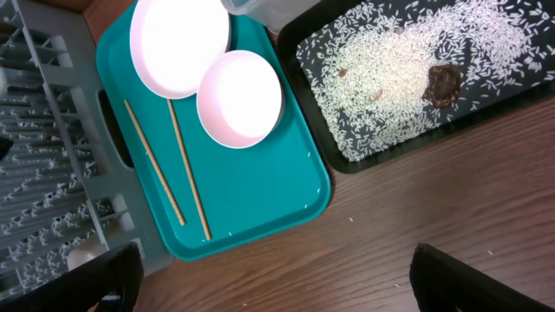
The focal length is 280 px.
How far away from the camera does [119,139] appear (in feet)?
1.55

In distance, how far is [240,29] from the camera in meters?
0.39

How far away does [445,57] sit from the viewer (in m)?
0.29

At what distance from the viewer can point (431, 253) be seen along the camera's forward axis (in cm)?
8.4

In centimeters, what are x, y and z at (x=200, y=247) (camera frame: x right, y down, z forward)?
(-11.8, 14.8, 44.8)

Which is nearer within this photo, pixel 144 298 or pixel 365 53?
pixel 365 53

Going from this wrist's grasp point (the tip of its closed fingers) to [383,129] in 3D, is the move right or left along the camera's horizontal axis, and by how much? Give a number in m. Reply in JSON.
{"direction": "right", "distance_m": 0.126}

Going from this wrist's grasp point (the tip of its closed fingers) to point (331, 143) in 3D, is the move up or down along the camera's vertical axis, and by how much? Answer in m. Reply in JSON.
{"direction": "up", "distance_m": 0.049}

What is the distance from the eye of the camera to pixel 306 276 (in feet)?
1.27

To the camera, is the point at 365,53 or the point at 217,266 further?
the point at 217,266

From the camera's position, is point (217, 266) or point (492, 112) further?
point (217, 266)

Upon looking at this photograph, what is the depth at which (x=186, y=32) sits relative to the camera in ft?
1.38

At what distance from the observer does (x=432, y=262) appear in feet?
0.27

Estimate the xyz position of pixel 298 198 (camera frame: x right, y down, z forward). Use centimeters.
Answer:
(3.2, 5.8, 37.6)

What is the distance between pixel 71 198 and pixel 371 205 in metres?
0.50

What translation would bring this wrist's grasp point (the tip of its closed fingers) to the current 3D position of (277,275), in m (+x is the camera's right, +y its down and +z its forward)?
(0.004, 0.139, 0.310)

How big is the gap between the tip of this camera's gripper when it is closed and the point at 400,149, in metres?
0.27

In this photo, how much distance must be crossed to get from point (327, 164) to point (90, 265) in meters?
0.31

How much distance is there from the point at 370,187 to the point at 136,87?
403mm

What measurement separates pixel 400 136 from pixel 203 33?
0.30 meters

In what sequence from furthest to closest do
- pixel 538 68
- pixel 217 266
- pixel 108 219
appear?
1. pixel 217 266
2. pixel 108 219
3. pixel 538 68

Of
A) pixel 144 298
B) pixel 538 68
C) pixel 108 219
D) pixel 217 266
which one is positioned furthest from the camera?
pixel 144 298

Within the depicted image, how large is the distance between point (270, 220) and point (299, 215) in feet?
0.15

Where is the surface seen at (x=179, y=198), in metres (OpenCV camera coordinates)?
(-0.156, 0.072, 0.457)

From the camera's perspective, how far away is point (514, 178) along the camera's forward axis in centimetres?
28.4

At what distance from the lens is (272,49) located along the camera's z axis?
0.36 metres

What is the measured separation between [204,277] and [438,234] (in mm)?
353
